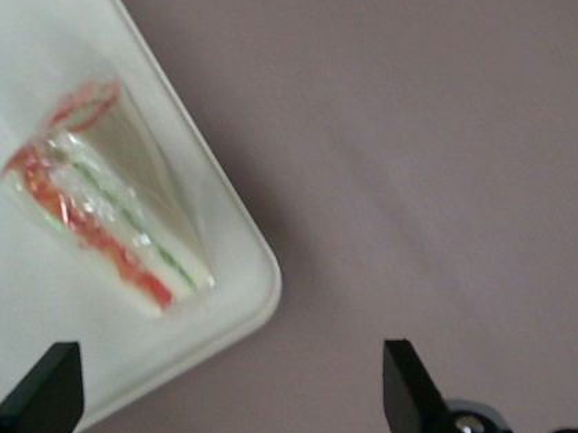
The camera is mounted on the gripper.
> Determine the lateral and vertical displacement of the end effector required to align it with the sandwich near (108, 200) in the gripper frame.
2.8 in left, then 0.8 in up
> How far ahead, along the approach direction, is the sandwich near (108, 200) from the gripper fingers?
4.4 in
